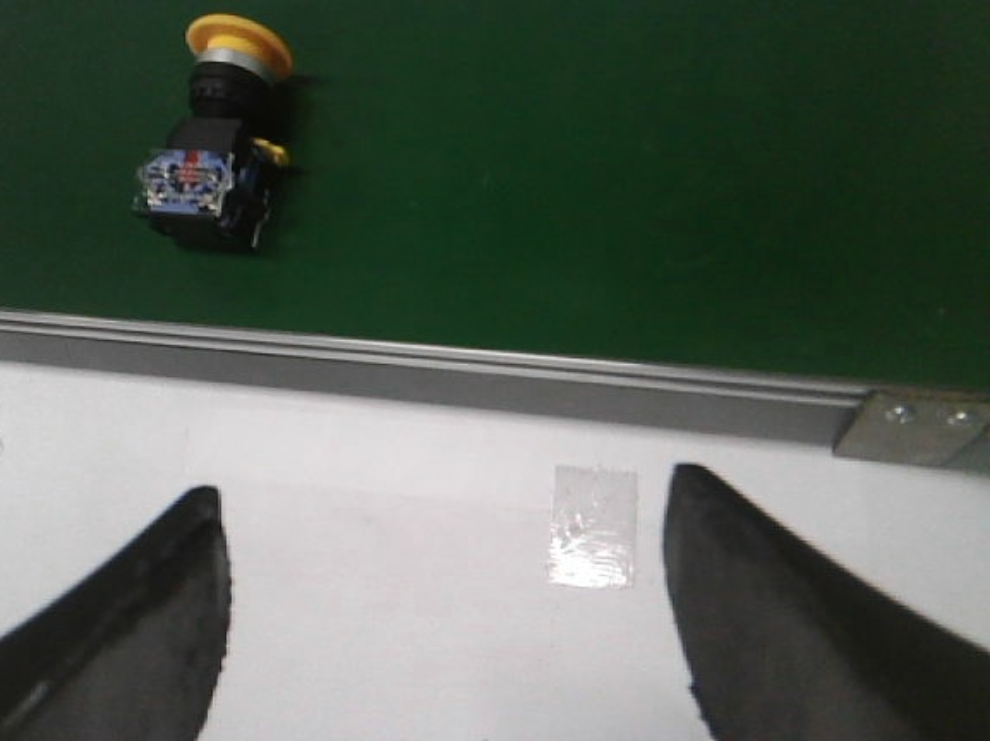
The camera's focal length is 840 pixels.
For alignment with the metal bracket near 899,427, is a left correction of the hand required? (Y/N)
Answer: N
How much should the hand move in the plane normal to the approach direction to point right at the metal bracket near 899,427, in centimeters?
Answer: Move 13.7 centimeters to the right and 5.4 centimeters down.
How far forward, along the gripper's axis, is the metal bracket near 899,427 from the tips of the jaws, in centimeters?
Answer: About 13.3 centimeters along the axis.
